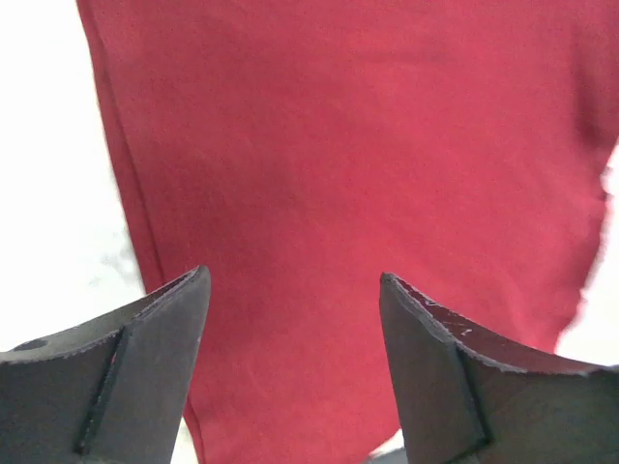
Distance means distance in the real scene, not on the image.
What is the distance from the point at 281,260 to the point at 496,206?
0.251 metres

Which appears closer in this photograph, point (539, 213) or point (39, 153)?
point (39, 153)

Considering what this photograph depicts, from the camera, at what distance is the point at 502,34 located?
1.082 ft

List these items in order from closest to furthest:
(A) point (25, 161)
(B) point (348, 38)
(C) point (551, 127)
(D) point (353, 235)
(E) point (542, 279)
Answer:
(A) point (25, 161)
(B) point (348, 38)
(D) point (353, 235)
(C) point (551, 127)
(E) point (542, 279)

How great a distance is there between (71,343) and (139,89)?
151 mm

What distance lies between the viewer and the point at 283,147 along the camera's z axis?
239 millimetres

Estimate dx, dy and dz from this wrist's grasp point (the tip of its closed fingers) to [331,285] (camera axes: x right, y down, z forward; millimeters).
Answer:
(24, 22, 142)

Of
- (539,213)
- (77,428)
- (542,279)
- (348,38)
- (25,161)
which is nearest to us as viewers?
(77,428)

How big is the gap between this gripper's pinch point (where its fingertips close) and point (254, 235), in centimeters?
9.9

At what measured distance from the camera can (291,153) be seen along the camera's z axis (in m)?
0.243

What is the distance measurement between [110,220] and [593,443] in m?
0.208

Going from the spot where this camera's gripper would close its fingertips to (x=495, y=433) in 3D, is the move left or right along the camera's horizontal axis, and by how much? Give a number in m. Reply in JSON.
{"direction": "right", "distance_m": 0.036}

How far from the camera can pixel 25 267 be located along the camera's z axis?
182 mm

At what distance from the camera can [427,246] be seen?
34.3cm

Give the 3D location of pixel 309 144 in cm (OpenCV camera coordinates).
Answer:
(0.1, -5.9, 24.9)

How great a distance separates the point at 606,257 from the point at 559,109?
0.323m

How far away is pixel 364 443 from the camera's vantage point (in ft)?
1.207

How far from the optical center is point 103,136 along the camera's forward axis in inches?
7.34

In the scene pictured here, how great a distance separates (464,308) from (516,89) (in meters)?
0.226

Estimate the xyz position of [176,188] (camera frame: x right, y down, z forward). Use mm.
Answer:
(-73, -25, 209)

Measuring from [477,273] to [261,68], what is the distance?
307 mm

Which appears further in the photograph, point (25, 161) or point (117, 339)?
point (25, 161)

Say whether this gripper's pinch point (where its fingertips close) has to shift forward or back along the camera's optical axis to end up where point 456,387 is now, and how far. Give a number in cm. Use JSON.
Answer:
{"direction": "back", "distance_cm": 7.8}

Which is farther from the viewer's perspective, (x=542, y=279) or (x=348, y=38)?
(x=542, y=279)

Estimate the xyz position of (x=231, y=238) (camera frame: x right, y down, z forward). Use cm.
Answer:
(-4.7, 0.2, 23.5)

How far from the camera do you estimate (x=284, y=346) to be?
0.922 ft

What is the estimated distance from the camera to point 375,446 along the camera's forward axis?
0.380m
